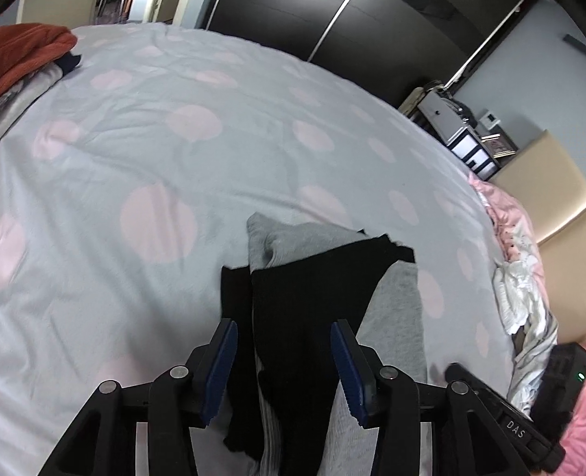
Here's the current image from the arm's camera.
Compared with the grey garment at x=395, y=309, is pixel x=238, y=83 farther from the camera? Yes
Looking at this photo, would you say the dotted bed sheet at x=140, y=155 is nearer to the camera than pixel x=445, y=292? Yes
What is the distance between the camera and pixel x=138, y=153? Depth: 20.5 cm.
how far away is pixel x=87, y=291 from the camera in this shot 12.9 cm.
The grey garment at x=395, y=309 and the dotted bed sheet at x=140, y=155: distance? I'd say 28.9 cm.
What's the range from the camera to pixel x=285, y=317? 17.1 cm from the camera.
